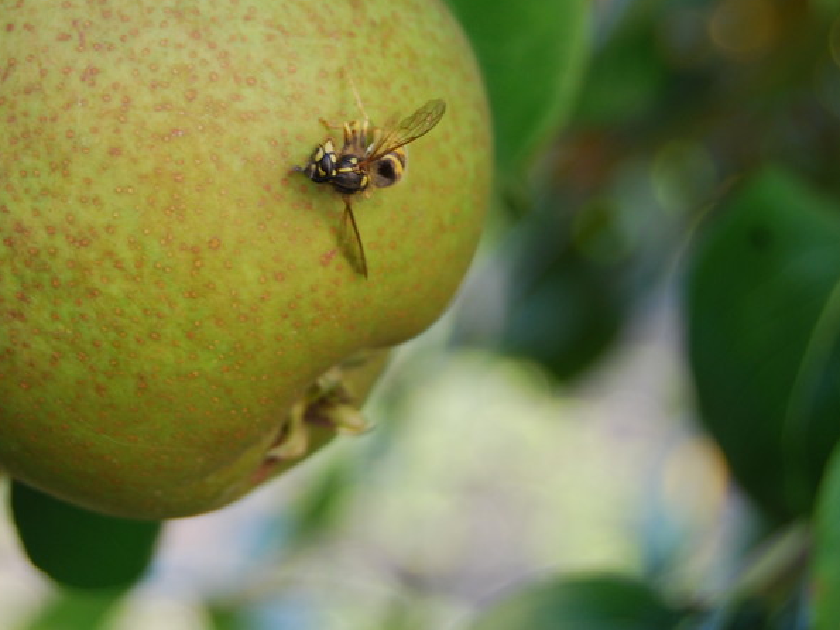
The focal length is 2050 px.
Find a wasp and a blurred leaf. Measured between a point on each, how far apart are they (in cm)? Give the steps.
Wasp: pixel (367, 165), depth ≈ 22.0 cm
Blurred leaf: pixel (813, 324), depth ≈ 34.5 cm
Difference in the image plane ≈ 8.1 cm
Depth difference = 34.5 - 22.0 = 12.5 cm
Total distance = √(difference in the image plane² + depth difference²) = √(8.1² + 12.5²) = 14.9 cm
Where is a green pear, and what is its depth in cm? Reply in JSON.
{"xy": [137, 150], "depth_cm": 22.0}
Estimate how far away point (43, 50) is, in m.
0.224
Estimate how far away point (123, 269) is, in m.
0.220
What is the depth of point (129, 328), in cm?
22.1
